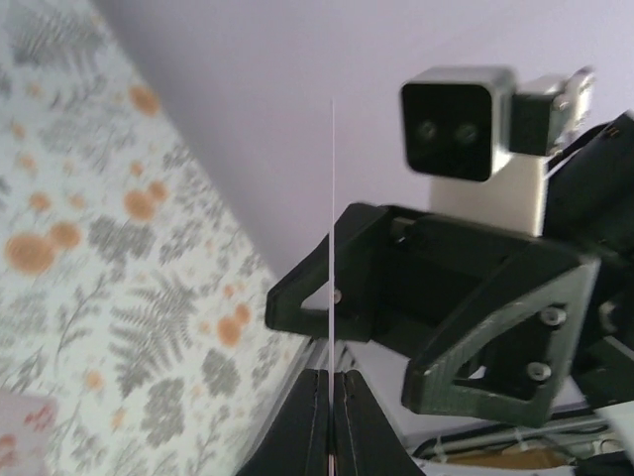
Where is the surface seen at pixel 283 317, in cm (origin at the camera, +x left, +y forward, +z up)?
(1.2, 15.2, -2.8)

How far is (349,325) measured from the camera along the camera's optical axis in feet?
0.613

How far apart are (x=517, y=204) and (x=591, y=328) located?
0.109m

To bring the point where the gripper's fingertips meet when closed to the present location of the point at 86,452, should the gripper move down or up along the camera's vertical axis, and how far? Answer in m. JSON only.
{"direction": "down", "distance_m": 0.153}

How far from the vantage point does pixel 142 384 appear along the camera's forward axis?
0.440m

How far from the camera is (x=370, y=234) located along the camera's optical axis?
0.600 feet

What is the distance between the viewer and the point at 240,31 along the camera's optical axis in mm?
617

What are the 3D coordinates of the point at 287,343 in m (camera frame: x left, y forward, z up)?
(0.045, 0.663, -0.162)

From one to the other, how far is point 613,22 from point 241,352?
60.4 cm

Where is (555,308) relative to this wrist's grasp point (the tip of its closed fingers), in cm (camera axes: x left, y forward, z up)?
(-7.7, 4.8, 1.0)

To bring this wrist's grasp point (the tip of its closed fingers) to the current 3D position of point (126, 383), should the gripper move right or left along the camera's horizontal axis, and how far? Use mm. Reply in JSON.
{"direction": "left", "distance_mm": 193}

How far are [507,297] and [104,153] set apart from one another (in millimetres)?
507

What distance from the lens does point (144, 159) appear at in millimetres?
562

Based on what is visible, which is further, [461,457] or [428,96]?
[461,457]

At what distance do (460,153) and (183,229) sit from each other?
46.5cm

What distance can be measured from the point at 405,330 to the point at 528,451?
2.163 ft

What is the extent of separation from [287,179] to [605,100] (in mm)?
443

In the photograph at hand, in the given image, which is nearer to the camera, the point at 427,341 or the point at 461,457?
the point at 427,341

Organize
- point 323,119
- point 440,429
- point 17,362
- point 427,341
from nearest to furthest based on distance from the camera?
point 427,341 → point 17,362 → point 323,119 → point 440,429

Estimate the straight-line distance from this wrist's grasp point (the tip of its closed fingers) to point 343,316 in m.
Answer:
0.089

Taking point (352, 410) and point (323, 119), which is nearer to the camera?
point (352, 410)

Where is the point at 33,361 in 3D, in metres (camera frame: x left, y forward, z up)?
(0.243, 0.367, -0.105)

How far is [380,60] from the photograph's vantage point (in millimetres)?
577

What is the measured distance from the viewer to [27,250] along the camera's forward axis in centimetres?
39.7

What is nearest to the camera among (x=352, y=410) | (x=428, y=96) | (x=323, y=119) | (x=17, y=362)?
(x=352, y=410)

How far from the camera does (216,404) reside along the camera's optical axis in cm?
50.8

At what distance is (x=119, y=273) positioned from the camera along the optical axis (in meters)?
0.467
